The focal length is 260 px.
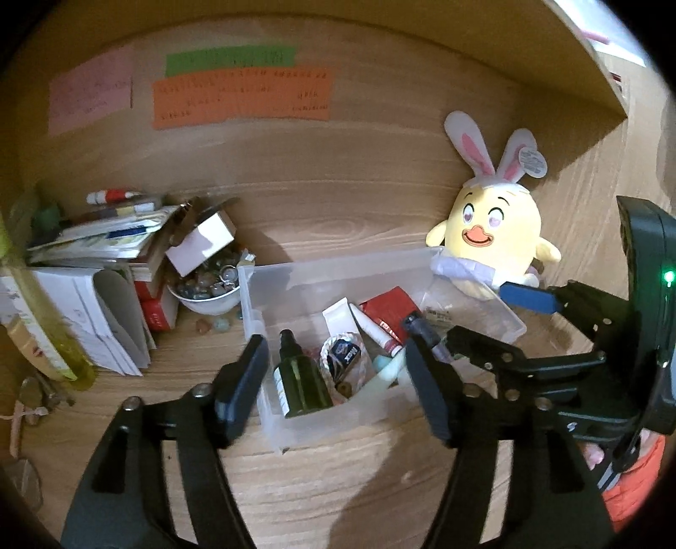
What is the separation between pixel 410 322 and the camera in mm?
256

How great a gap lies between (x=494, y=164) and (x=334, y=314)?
372 millimetres

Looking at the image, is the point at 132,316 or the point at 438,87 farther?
the point at 438,87

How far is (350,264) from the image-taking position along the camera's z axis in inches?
11.11

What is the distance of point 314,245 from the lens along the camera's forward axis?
36.8cm

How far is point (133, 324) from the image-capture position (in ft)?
0.634

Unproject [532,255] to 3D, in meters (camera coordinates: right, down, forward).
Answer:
(0.265, -0.024, 0.280)

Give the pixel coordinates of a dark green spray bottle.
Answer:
(298, 380)

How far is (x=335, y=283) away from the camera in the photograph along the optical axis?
29.1 centimetres

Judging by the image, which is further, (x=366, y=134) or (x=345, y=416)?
(x=366, y=134)

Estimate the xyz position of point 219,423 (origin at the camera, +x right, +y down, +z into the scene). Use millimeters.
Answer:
(-37, 47, 65)

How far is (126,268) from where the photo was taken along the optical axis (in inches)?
7.16

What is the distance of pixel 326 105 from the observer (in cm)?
25.7

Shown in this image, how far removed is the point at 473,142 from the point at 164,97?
1.313 ft

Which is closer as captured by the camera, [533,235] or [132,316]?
[132,316]

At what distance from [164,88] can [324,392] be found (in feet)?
1.136

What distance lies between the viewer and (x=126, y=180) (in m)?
0.222

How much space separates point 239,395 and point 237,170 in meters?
0.269
